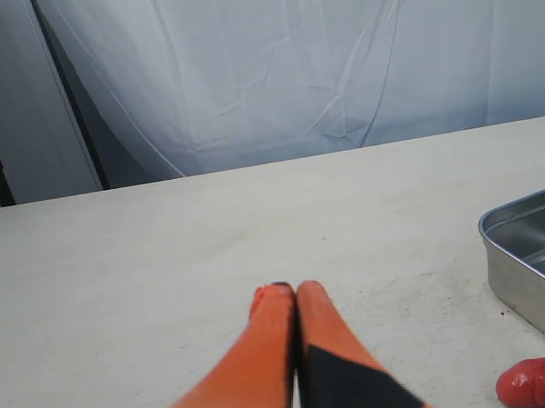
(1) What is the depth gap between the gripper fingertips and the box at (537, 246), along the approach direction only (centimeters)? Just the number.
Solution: 26.8
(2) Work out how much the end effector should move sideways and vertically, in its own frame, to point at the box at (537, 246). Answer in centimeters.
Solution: right 22.3; down 11.4
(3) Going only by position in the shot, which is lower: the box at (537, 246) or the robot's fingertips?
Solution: the robot's fingertips
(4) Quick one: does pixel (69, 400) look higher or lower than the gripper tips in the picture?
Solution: lower
